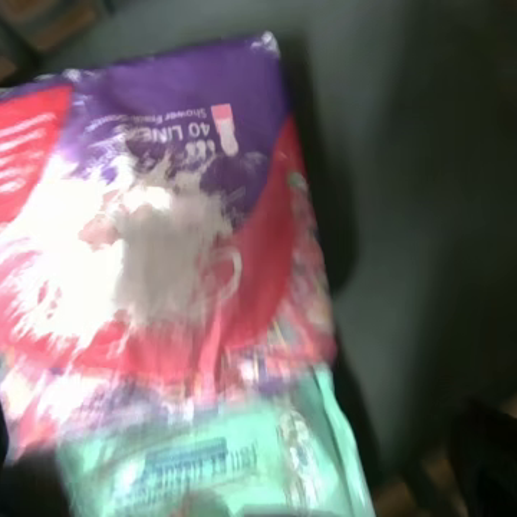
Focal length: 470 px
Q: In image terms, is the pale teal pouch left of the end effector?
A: Nope.
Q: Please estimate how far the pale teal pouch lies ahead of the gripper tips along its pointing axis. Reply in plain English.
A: Roughly 5.5 centimeters.
